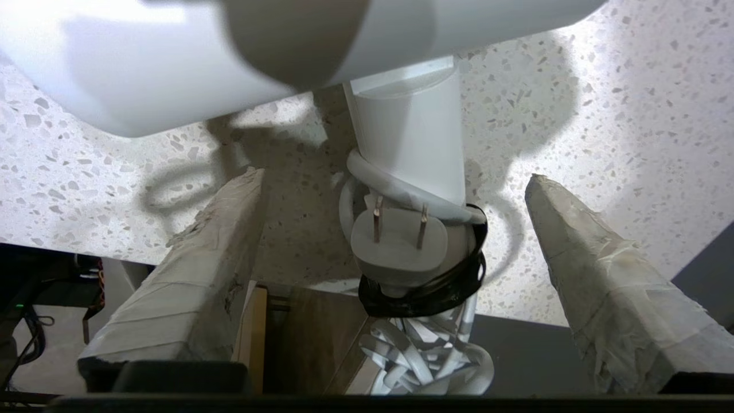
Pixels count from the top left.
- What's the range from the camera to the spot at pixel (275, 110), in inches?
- 5.2 inches
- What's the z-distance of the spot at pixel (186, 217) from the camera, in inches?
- 5.7 inches
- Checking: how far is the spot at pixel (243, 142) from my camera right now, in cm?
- 13.5 centimeters
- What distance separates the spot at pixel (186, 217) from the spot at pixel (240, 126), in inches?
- 1.7 inches
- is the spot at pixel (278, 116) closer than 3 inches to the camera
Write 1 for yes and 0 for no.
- 0
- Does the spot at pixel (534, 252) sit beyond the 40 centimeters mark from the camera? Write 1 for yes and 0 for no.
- 0
